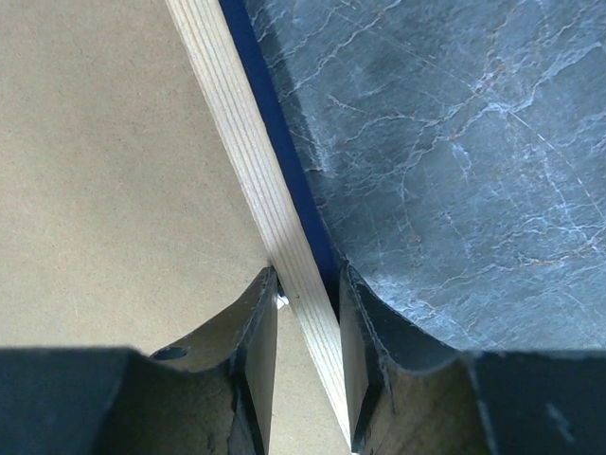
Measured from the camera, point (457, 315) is 15.1cm away.
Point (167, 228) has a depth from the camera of 15.4cm.
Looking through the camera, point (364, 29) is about 12.0cm away.
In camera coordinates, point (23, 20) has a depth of 13.7cm.
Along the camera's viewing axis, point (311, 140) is 13.7cm out.
